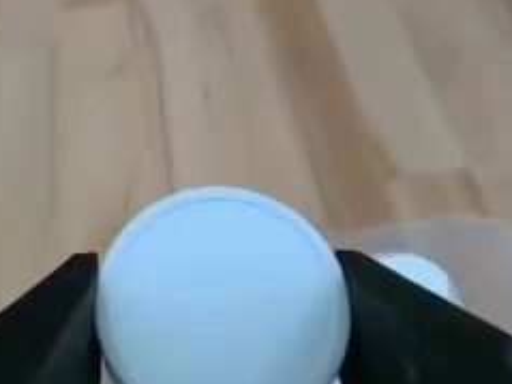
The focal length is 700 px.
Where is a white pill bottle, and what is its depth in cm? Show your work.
Location: (219, 307)
Edge pixels: (97, 331), (350, 331)
Apparent size = 350 - 97 = 253 px
Real size ≈ 3.4 cm
Depth = focal length × real size / apparent size = 700 × 3.4 / 253 = 9.4 cm
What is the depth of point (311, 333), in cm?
9.1
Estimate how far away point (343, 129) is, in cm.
39.6
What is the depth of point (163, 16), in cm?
47.8
